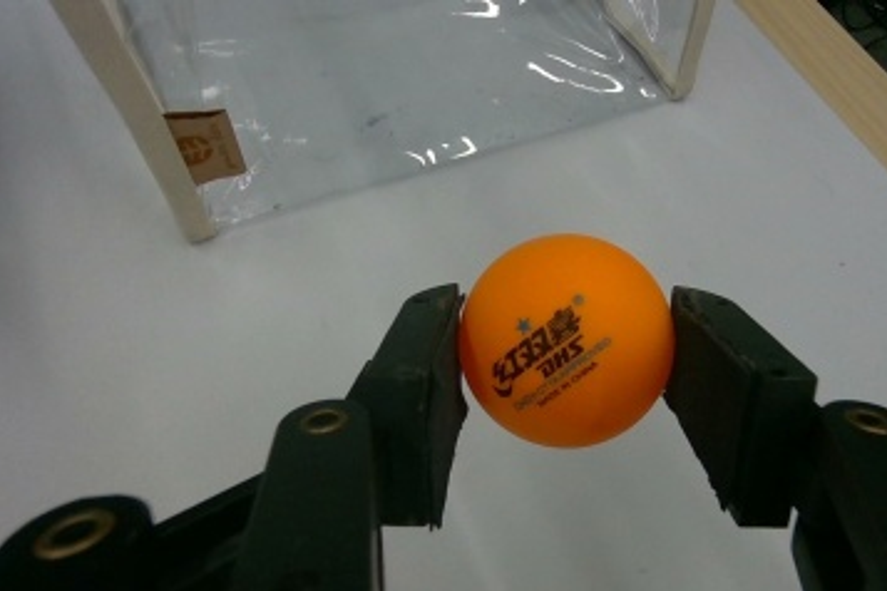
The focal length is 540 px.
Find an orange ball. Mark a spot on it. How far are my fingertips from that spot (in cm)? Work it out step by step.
Where the fingertips would meet: at (563, 328), depth: about 11.2 cm
Orange ball: at (567, 338), depth: about 8.0 cm
Forward = object depth - fingertip depth = 8.0 - 11.2 = -3.2 cm
Right of the fingertips: about -0.2 cm
Down from the fingertips: about 0.0 cm
Distance = sqrt(forward^2 + right^2 + down^2) = sqrt((-3.2)^2 + (-0.2)^2 + 0.0^2) = 3.2 cm
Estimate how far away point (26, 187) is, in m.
0.209
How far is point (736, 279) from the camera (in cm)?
24.6
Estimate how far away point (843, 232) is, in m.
0.269
